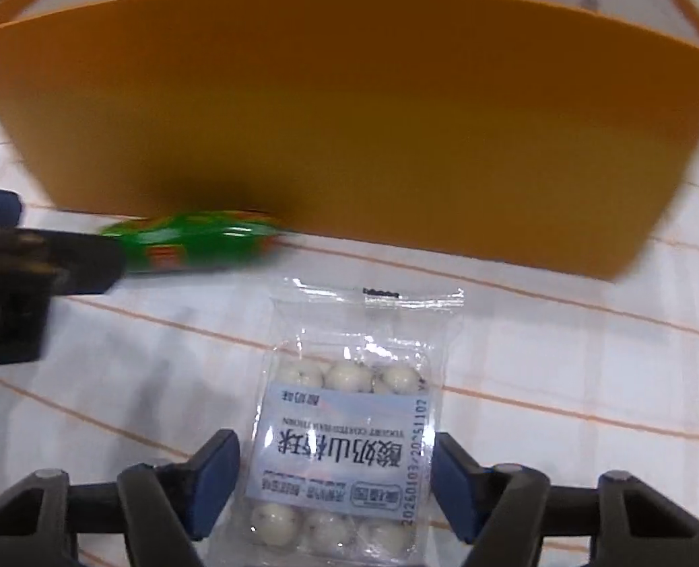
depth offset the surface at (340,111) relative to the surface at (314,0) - 3.2 cm
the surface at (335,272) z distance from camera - 20.4 cm
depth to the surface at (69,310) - 20.1 cm
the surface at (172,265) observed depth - 19.3 cm
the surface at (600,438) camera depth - 16.0 cm
